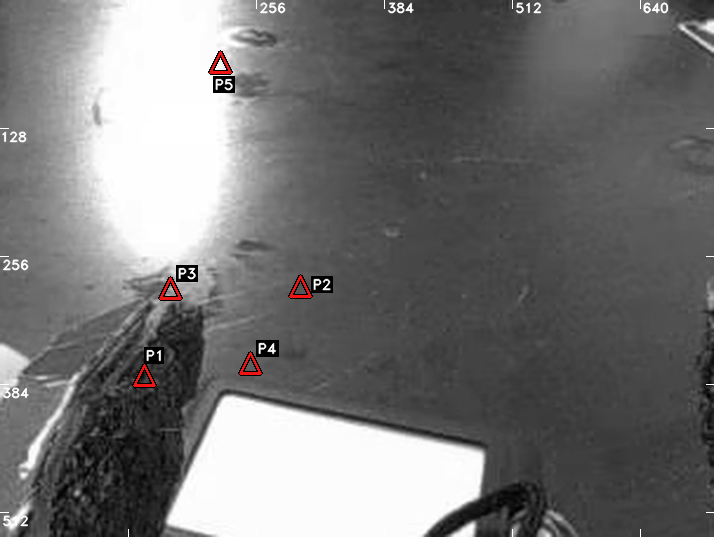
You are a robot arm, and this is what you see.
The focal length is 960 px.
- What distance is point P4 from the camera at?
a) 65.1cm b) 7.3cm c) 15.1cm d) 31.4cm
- d) 31.4cm
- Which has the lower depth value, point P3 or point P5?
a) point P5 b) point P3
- b) point P3
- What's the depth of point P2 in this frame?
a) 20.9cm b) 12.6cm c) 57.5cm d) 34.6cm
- d) 34.6cm
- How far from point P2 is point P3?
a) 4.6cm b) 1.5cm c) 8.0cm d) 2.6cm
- a) 4.6cm
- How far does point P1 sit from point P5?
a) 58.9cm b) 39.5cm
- b) 39.5cm
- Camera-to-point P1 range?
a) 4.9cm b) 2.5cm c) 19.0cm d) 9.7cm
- d) 9.7cm
